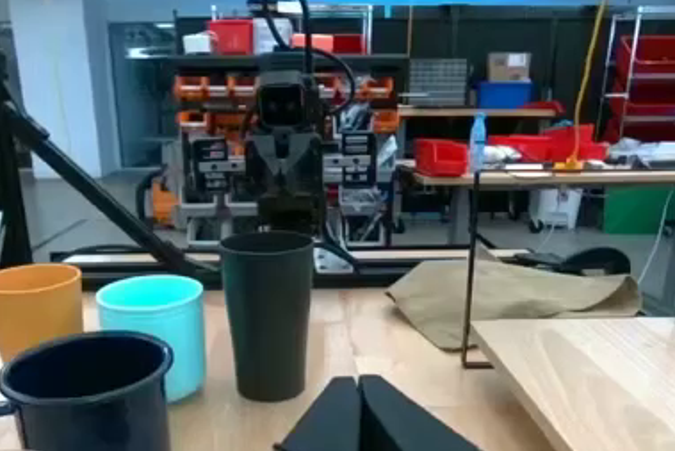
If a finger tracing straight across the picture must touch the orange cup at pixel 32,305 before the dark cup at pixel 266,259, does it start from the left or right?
left
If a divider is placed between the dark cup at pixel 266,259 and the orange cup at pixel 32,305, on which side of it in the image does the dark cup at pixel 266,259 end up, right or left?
right
